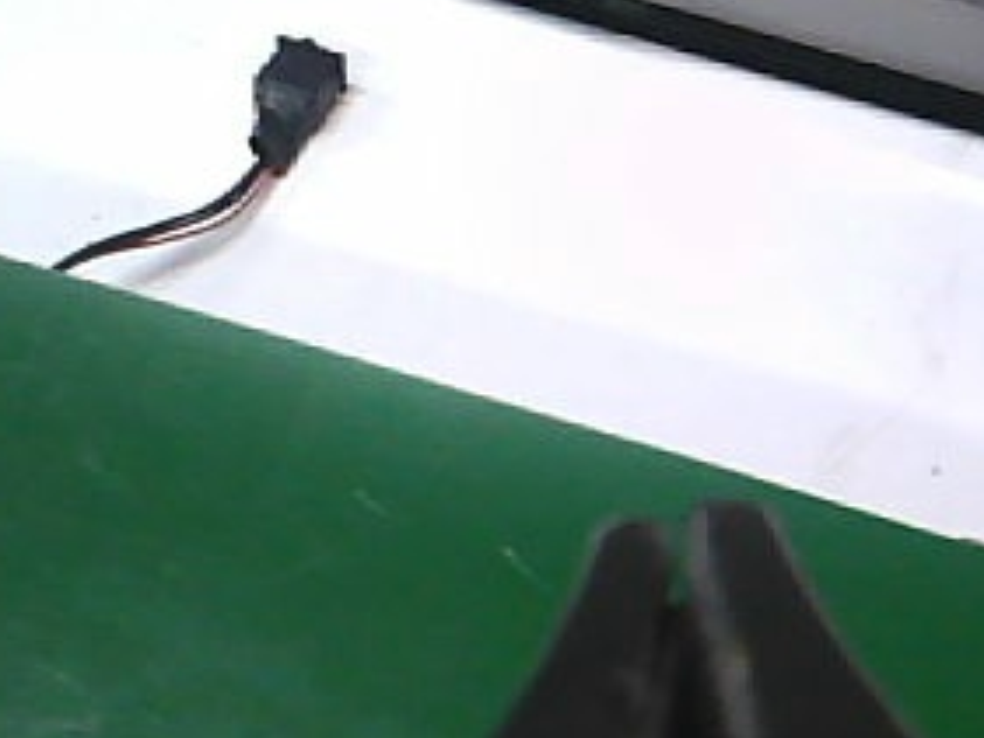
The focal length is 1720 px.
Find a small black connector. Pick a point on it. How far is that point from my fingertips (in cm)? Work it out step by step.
Where the fingertips would meet: pixel (712, 653), depth ≈ 11.7 cm
Small black connector: pixel (302, 82), depth ≈ 48.9 cm
Forward = object depth − fingertip depth = 48.9 − 11.7 = 37.2 cm
Right of the fingertips ≈ -10.7 cm
Down from the fingertips ≈ -6.0 cm
Distance = √(forward² + right² + down²) = √(37.2² + (-10.7)² + (-6.0)²) = 39.2 cm
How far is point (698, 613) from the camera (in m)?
0.10
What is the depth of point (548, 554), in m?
0.34
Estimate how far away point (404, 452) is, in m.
0.35
